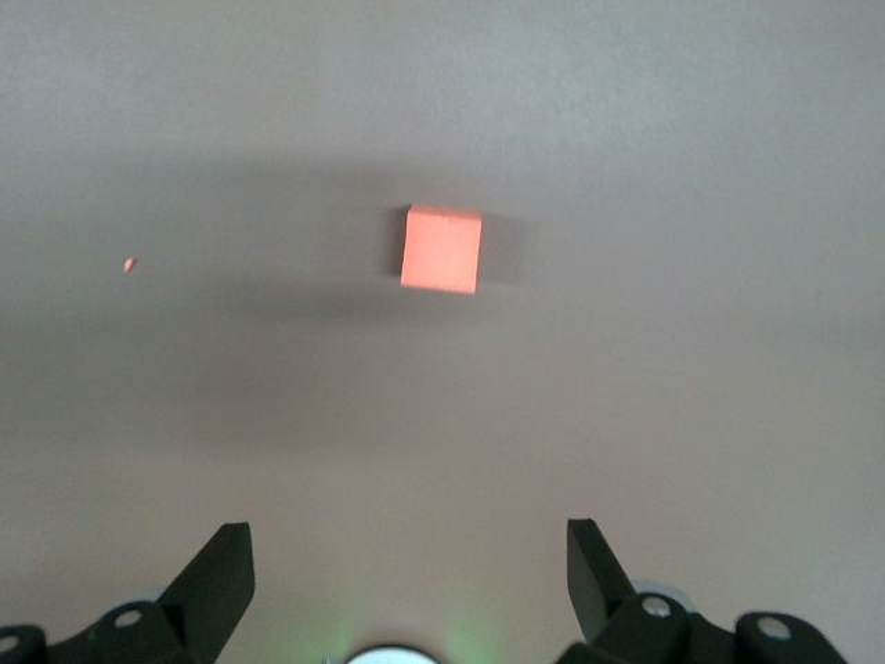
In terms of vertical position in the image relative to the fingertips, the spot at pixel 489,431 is further up.
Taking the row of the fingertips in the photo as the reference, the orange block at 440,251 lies above it.
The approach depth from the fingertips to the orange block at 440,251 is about 290 mm.
